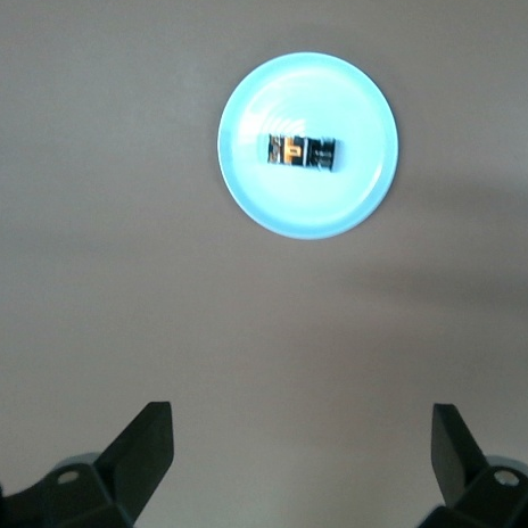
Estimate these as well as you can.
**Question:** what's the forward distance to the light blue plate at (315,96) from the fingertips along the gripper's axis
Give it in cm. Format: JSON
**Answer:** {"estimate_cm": 31}

